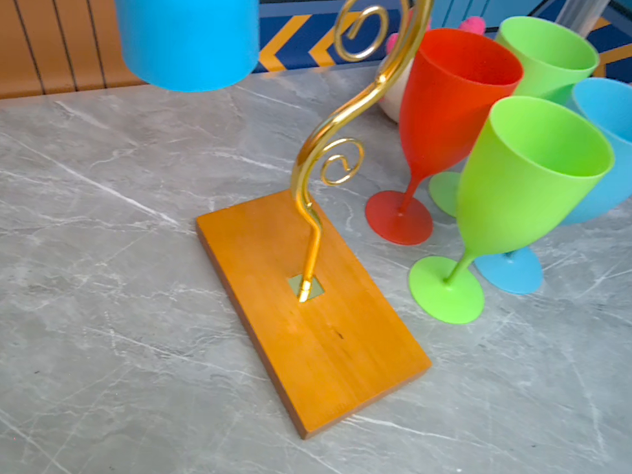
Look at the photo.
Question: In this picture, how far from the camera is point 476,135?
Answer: It's roughly 372 mm from the lens.

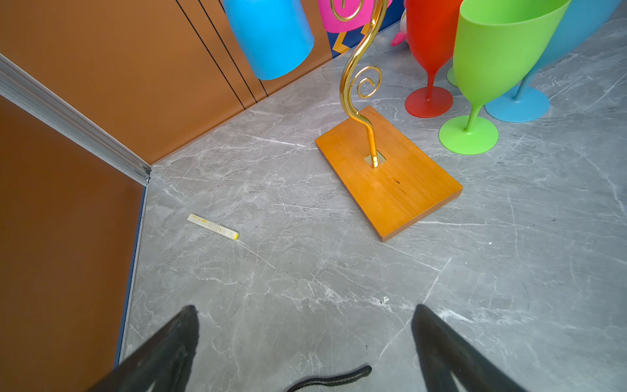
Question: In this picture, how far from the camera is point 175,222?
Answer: It's roughly 457 mm from the lens.

